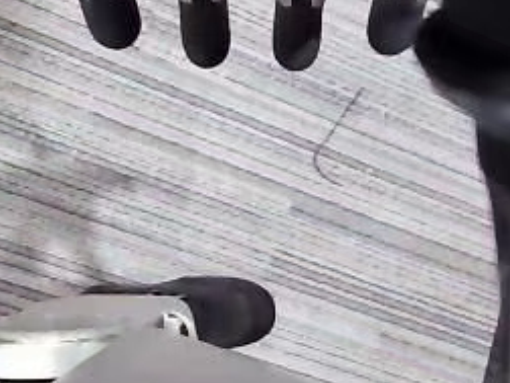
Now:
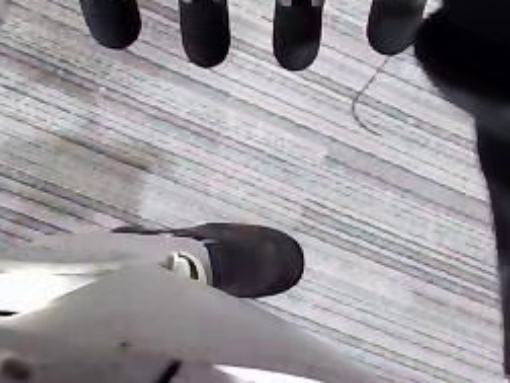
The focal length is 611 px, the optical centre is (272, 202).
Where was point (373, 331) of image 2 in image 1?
[343, 374]
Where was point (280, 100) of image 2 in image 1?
[246, 155]
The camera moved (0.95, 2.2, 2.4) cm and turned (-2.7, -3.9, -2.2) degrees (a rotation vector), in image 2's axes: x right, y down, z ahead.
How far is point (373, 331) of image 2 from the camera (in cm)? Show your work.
In image 1: (343, 374)
Lens distortion: small
Corrected for the turn = (343, 374) rotated by (2.7, 3.9, 2.2) degrees = (378, 348)
Disparity in y = 348 - 331 = 17 px
Pixels from centre = 348 - 202 = 146 px
Depth = (focal length · move down - pixels from centre · move ahead) / disparity = (611 · 2.2 - 146 · 2.4) / 17 = (1344.2 - 350.4) / 17 = 993.8 / 17 = 58.5 cm
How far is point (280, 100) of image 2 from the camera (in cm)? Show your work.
In image 1: (246, 155)
Lens distortion: small
Corrected for the turn = (246, 155) rotated by (2.7, 3.9, 2.2) degrees = (290, 126)
Disparity in y = 126 - 100 = 26 px
Pixels from centre = 126 - 202 = -76 px
Depth = (focal length · move down - pixels from centre · move ahead) / disparity = (611 · 2.2 - (-76) · 2.4) / 26 = (1344.2 - (-182.4)) / 26 = 1526.6 / 26 = 58.7 cm
